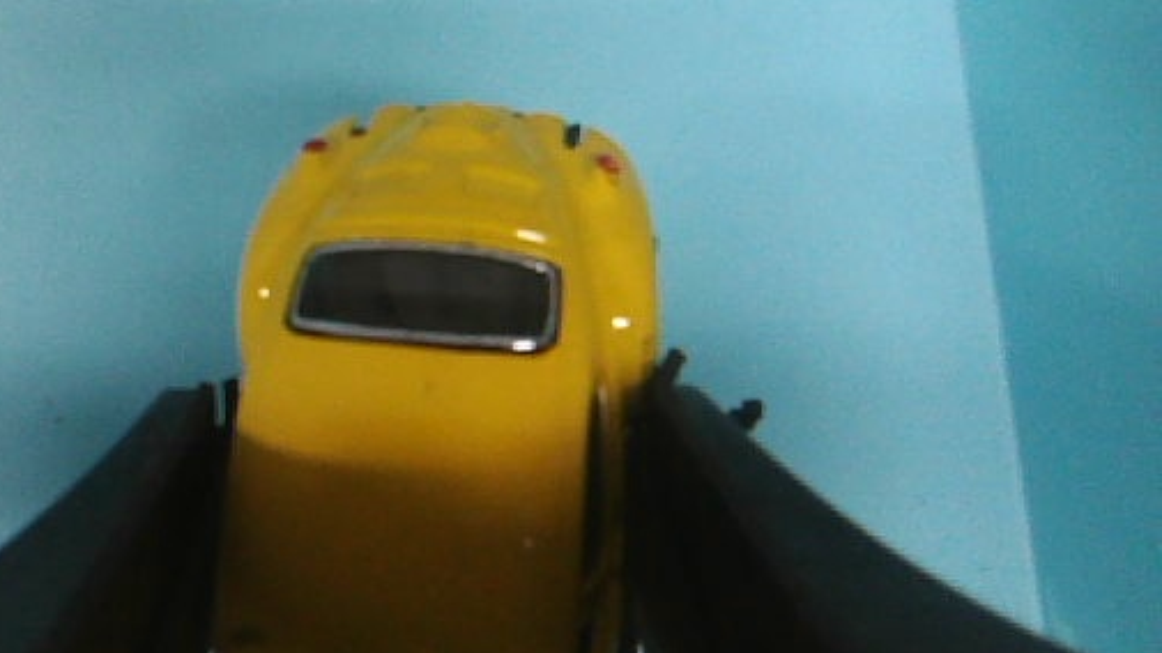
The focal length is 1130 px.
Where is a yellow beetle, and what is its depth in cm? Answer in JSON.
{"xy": [449, 274], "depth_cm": 11.1}
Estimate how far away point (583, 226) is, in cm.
12.2
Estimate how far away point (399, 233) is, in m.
0.11
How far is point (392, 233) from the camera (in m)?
0.11
